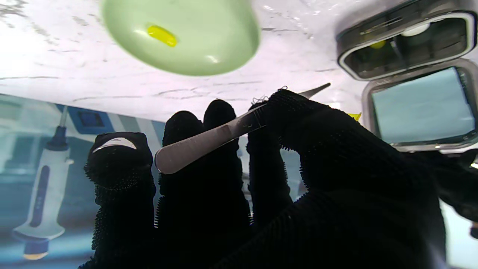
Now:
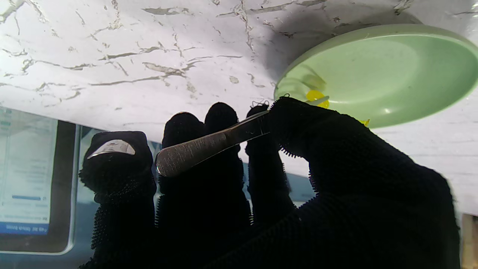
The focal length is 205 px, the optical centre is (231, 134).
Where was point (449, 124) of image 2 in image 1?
[292, 73]
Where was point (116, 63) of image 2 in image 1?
out of view
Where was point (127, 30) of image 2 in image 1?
out of view
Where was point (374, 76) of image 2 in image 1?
[205, 22]
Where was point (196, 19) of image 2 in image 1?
out of view
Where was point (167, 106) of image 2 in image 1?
[30, 54]
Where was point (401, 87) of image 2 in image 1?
[230, 35]
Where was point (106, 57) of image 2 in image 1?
out of view
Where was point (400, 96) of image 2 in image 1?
[232, 43]
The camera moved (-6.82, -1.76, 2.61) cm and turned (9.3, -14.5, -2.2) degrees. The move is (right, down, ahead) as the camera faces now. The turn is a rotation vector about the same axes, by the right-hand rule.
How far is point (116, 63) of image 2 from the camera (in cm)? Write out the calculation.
In image 1: out of view, so can't triangulate
Estimated depth: about 16.5 cm
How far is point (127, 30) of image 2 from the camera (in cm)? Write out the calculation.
In image 1: out of view, so can't triangulate
Estimated depth: about 12.9 cm
